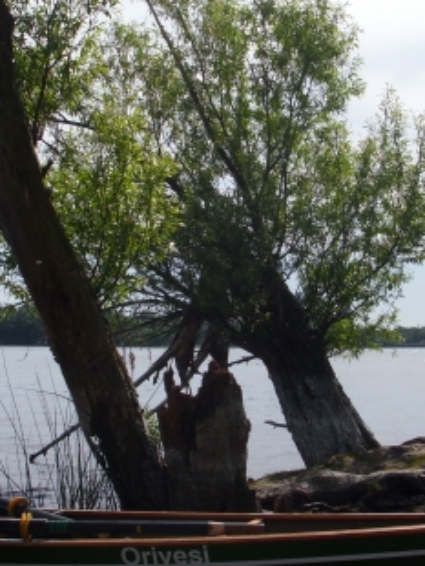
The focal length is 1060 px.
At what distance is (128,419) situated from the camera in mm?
10558

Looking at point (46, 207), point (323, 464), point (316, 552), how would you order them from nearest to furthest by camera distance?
point (316, 552)
point (46, 207)
point (323, 464)

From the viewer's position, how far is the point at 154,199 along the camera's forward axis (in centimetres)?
1187

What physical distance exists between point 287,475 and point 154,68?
20.4 feet

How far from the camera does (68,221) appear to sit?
38.0 feet

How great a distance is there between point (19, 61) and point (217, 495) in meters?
4.89

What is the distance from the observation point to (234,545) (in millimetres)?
7390

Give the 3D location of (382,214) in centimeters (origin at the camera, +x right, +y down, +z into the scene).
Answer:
(254, -102, 1586)

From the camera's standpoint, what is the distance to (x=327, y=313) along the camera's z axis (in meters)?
15.6

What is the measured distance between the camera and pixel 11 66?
10253 mm

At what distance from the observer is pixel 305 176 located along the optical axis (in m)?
15.8

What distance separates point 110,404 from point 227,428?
1.17 m

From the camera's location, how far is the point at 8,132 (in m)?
10.2

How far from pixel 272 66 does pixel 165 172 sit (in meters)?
4.42

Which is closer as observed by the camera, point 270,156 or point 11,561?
point 11,561

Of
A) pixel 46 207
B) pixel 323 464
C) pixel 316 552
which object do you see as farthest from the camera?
pixel 323 464

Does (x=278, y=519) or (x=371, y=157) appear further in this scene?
(x=371, y=157)

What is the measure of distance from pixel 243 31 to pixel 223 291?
397 cm

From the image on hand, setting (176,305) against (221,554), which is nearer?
(221,554)

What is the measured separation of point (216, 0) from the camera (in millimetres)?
15916

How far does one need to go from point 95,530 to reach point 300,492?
13.7ft

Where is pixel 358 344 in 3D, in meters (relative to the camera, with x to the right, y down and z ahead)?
(2.22, 0.92, 16.17)

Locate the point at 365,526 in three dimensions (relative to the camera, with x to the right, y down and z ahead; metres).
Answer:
(1.19, 1.89, 8.32)
